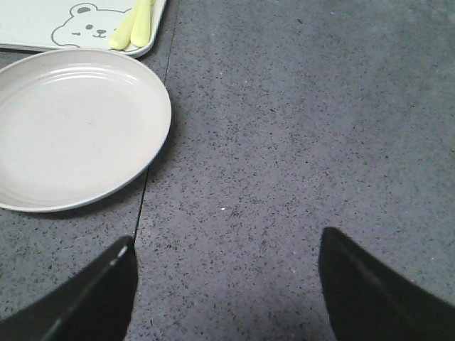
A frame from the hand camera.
From the end effector fingertips to the off-white plate at (70, 127) it is 29.4 cm.
